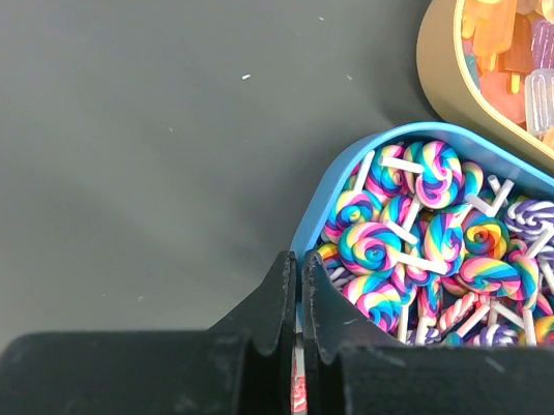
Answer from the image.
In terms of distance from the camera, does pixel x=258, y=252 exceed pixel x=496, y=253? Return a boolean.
true
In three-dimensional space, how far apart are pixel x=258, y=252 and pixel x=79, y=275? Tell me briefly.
Close to 0.078 m.
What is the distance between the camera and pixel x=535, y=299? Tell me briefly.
Roughly 0.158 m.
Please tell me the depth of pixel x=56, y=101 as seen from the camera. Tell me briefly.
Somewhere near 0.169 m.
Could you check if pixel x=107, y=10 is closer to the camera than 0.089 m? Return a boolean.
false
